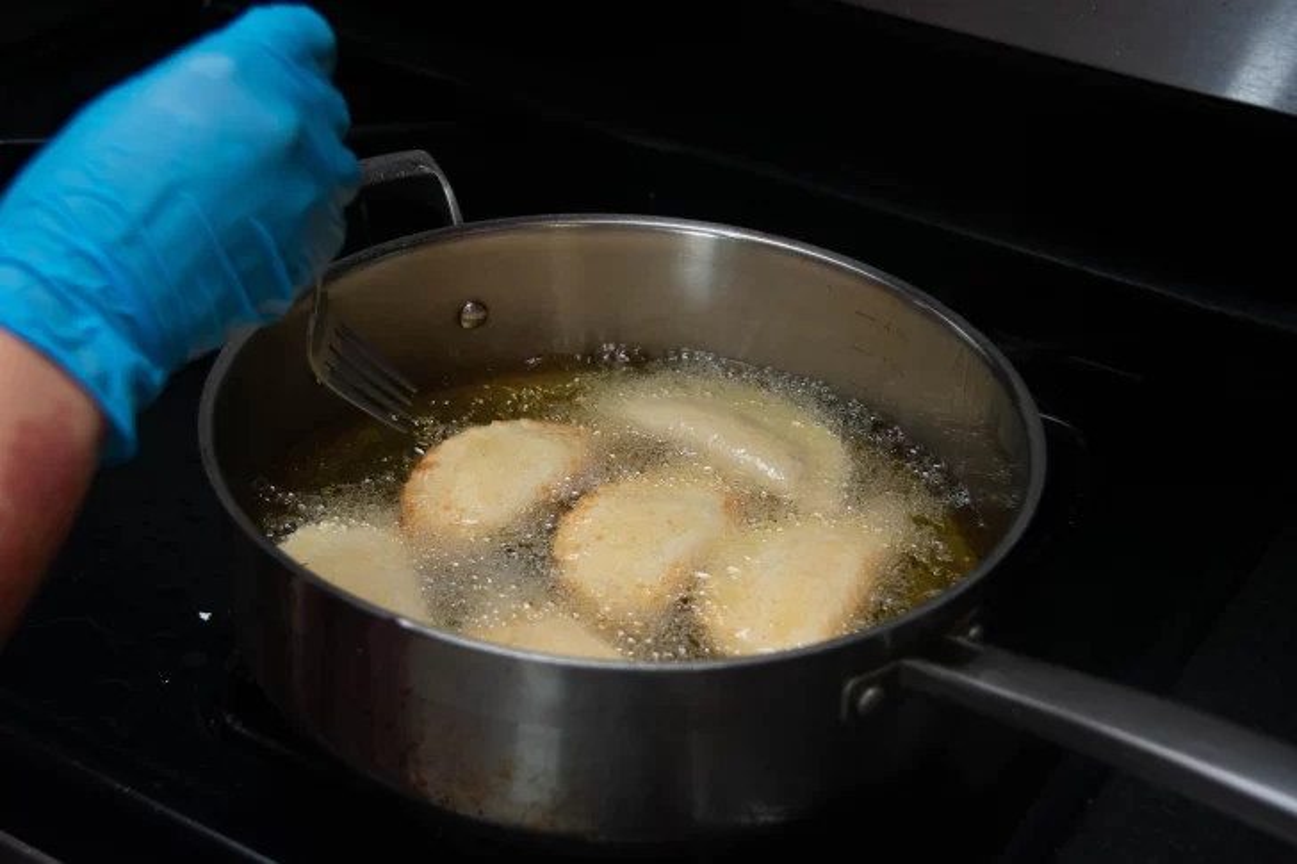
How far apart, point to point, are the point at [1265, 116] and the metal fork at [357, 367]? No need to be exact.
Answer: approximately 35 centimetres
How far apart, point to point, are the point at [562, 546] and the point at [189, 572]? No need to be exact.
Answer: approximately 14 centimetres
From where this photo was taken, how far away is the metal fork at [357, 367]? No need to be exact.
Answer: approximately 69 centimetres
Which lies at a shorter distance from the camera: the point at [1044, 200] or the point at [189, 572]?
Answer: the point at [189, 572]
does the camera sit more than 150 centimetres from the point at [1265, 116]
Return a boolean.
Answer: false
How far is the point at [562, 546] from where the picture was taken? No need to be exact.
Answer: approximately 65 centimetres
